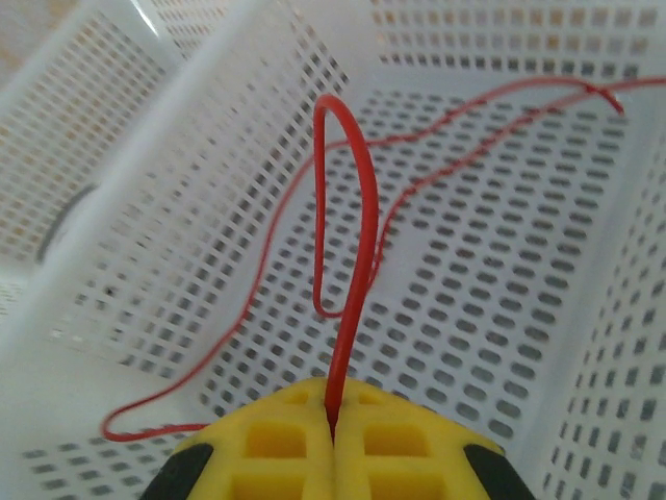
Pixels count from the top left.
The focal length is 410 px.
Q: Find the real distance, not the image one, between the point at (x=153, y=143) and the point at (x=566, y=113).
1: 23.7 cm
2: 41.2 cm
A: 1
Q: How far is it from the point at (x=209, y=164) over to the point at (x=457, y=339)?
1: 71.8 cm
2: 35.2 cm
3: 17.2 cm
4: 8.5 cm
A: 3
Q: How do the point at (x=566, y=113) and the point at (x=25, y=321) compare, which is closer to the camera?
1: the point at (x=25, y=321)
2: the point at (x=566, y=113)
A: 1
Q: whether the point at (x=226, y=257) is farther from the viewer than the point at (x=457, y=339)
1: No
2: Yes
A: 2
